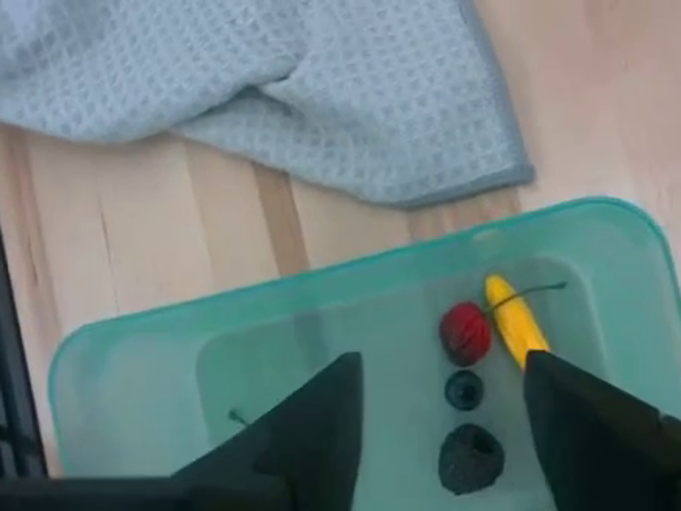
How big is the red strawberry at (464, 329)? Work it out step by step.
Physical size ≈ 2.3 cm
Opposite edges: (453, 307), (479, 360)
Size in the image = √((479 − 453)² + (360 − 307)²) = 59 px
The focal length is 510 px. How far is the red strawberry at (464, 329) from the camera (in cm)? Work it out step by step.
Distance from the camera = focal length × physical size / size in the image = 510 × 2.3 / 59 = 19.9 cm
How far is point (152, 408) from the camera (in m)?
0.220
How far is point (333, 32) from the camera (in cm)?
20.0
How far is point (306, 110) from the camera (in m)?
0.199
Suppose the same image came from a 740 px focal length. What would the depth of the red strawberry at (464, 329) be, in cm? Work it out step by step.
Distance from the camera = focal length × physical size / size in the image = 740 × 2.3 / 59 = 28.8 cm
